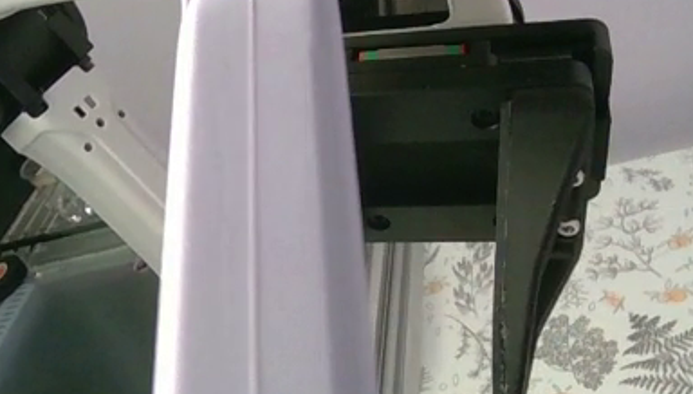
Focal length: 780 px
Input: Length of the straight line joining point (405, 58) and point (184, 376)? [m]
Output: 0.163
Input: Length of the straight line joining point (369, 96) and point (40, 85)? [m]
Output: 0.316
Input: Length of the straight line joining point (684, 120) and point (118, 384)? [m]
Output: 0.607
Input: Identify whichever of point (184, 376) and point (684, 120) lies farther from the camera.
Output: point (684, 120)
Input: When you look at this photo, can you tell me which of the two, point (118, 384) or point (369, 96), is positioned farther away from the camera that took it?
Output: point (118, 384)
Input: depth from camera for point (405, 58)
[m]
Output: 0.211
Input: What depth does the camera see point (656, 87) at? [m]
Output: 0.755
